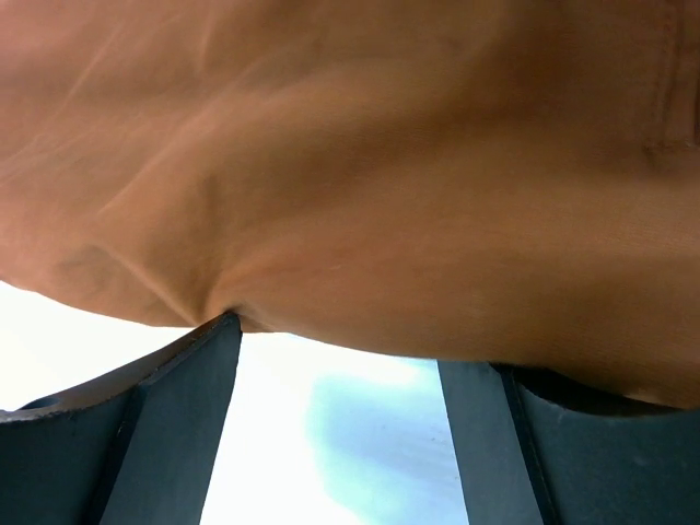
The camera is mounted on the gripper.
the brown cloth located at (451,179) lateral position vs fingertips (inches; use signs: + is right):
1.4
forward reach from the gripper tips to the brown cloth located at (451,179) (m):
0.022
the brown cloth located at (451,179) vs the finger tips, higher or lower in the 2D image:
higher
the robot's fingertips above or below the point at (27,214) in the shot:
below
